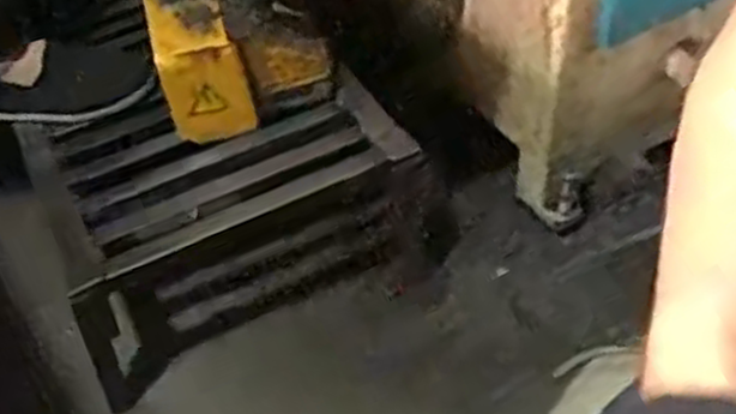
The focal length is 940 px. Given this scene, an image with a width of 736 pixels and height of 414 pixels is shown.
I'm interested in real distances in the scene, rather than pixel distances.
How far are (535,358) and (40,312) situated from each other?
706 millimetres

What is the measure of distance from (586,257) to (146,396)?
0.657 metres

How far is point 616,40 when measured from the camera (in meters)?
1.213

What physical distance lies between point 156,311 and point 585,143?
620 millimetres

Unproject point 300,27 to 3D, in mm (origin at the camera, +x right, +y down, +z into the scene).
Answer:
(-93, -247, 1276)

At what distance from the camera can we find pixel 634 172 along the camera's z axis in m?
1.396

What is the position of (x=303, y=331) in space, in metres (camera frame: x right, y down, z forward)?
(-0.090, 0.173, 1.317)

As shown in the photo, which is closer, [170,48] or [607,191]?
[170,48]

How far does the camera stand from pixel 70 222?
44.12 inches

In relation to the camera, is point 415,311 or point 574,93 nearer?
point 574,93

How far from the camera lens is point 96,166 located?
1.189 metres

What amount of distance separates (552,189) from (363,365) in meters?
0.360

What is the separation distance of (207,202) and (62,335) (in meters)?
0.270

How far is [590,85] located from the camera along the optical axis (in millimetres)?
1238

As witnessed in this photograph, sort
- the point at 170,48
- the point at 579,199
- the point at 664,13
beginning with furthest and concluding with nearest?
the point at 579,199, the point at 664,13, the point at 170,48

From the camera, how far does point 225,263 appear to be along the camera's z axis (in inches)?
49.65

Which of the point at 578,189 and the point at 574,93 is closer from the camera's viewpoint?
the point at 574,93

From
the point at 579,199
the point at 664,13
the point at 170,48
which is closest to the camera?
the point at 170,48

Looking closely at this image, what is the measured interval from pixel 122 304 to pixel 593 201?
680 millimetres

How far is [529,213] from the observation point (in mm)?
1367

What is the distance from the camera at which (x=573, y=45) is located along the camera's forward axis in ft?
3.841

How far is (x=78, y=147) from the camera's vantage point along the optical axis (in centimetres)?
121.3

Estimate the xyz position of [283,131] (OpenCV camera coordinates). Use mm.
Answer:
(-109, -98, 1204)
